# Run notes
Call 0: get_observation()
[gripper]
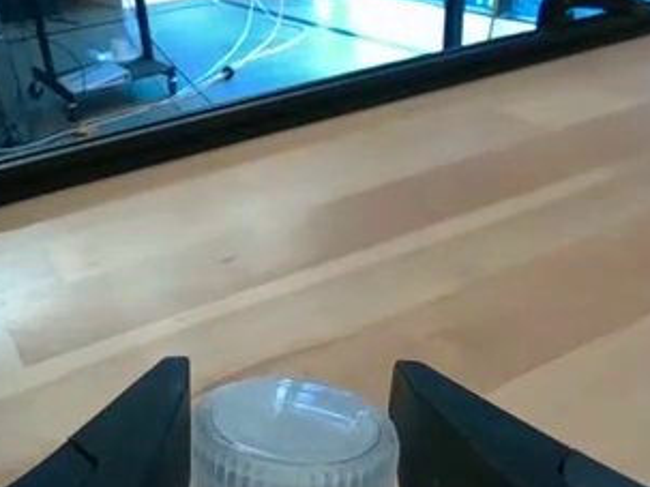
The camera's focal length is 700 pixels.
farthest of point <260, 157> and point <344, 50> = point <344, 50>
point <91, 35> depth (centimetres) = 367.0
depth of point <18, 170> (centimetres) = 35.6
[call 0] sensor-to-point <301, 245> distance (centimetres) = 30.8
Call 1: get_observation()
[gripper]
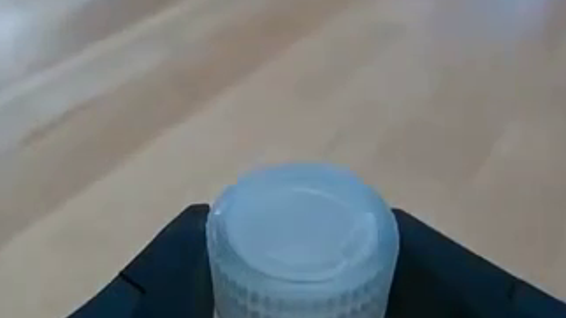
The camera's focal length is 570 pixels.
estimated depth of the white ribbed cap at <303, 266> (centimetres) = 8.7
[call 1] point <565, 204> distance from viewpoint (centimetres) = 29.4
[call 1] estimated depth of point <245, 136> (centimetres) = 30.8
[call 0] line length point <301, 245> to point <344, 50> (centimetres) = 346.1
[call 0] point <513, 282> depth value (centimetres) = 27.8
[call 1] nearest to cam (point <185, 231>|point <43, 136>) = point <185, 231>
